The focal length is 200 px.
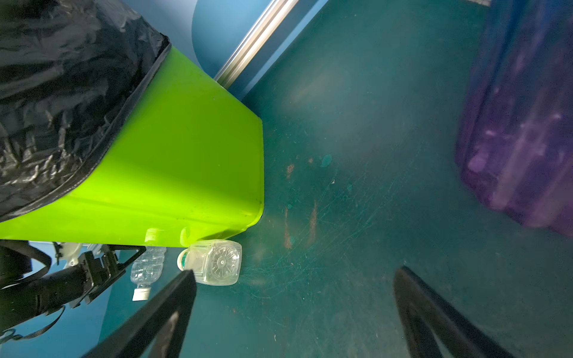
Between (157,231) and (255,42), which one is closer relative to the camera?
(157,231)

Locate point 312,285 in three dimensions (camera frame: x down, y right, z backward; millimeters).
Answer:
(135, 30, -242)

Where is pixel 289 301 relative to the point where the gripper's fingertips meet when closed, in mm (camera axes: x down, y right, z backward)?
(111, 3, -160)

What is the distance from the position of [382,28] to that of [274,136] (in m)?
0.240

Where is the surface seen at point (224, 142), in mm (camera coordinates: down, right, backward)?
(-33, -101, -321)

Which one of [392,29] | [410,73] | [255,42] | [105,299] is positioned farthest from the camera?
[105,299]

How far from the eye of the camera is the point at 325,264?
24.1 cm

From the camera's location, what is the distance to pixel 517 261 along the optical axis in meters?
0.147

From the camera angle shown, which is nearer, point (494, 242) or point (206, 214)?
point (494, 242)

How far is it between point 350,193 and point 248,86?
39.9cm

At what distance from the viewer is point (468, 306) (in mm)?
156

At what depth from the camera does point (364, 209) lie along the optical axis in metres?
0.233

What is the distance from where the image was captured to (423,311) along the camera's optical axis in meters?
0.074

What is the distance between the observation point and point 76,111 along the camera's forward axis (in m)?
0.176

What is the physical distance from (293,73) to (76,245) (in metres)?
0.521

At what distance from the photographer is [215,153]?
298mm

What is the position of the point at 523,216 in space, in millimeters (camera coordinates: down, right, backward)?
(31, 149, -128)

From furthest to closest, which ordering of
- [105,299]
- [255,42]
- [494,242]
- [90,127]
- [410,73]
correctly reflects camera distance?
1. [105,299]
2. [255,42]
3. [410,73]
4. [90,127]
5. [494,242]

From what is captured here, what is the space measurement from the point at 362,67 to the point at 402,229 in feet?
0.750

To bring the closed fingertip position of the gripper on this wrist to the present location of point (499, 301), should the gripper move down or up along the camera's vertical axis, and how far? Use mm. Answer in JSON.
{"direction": "down", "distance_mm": 43}

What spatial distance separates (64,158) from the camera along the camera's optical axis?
0.168m

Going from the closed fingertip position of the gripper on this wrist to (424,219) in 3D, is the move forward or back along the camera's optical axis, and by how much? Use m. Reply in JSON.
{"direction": "forward", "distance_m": 0.098}

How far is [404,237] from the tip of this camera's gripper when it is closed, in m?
0.156

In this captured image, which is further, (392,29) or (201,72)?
(201,72)

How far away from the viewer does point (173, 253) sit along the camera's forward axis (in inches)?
19.32

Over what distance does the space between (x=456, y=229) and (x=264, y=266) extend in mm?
238

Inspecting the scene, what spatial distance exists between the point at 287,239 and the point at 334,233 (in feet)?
0.243
